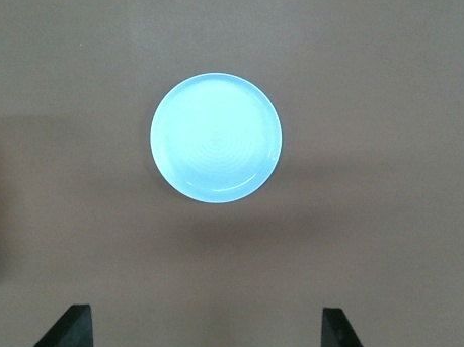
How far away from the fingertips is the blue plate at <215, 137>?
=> 417 millimetres.
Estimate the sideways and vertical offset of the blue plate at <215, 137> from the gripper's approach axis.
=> 16 millimetres to the left, then 67 millimetres up.
